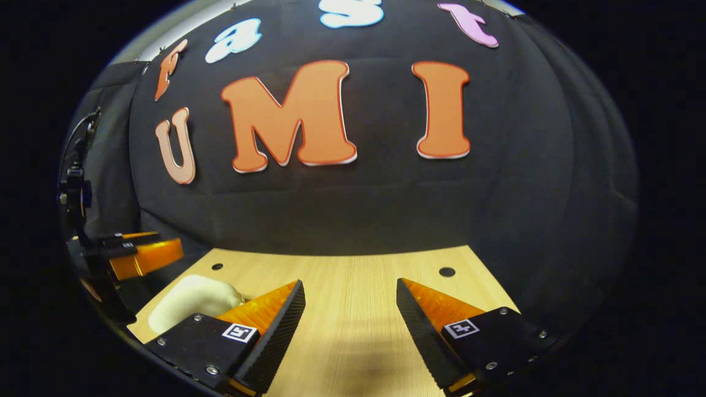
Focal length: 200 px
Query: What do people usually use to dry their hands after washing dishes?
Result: A towel
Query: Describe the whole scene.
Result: A gripper with black and orange fingers reaches over a pale wooden tabletop, with a whitish object at the left. Behind it hangs a dark cloth decorated with large colourful letters. The view is rounded, with black corners, as if seen through a fisheye lens.
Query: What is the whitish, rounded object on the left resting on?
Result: The wooden tabletop
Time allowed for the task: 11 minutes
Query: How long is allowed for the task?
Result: The time allowed is 11 minutes.
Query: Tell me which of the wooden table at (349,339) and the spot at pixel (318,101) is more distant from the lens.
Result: Of the wooden table at (349,339) and the spot at pixel (318,101), the more distant from the viewpoint is the spot at pixel (318,101).
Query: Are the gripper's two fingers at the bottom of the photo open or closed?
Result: Open
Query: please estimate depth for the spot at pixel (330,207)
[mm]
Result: The spot at pixel (330,207) sits 553 mm from the camera.
